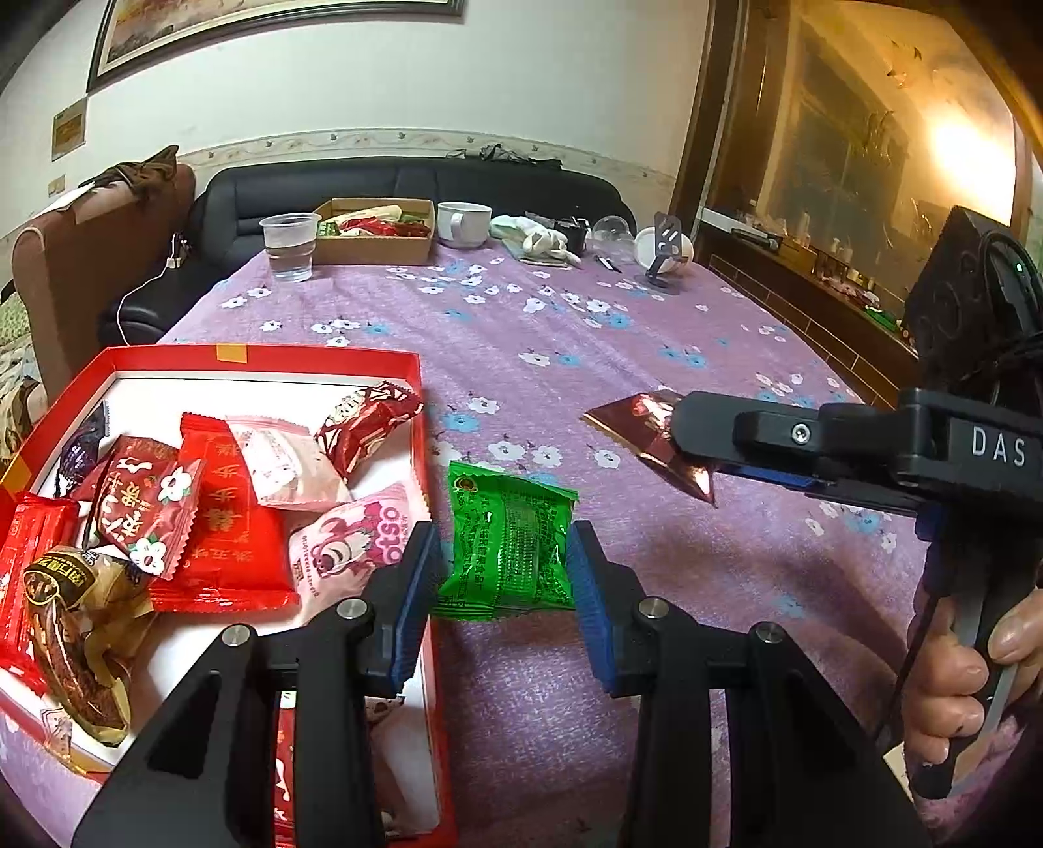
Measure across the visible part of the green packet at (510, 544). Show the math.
Real span ≈ 4.5 cm
Edges: (502, 616), (518, 477)
Span in the image = √((518 − 502)² + (616 − 477)²) = 140 px
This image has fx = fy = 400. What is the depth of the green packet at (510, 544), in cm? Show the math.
Depth = focal length × real span / span in the image = 400 × 4.5 / 140 = 12.9 cm
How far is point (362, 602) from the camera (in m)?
0.077
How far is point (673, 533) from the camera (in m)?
0.209
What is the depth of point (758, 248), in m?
1.122
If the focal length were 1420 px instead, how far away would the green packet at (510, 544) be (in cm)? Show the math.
Depth = focal length × real span / span in the image = 1420 × 4.5 / 140 = 45.6 cm
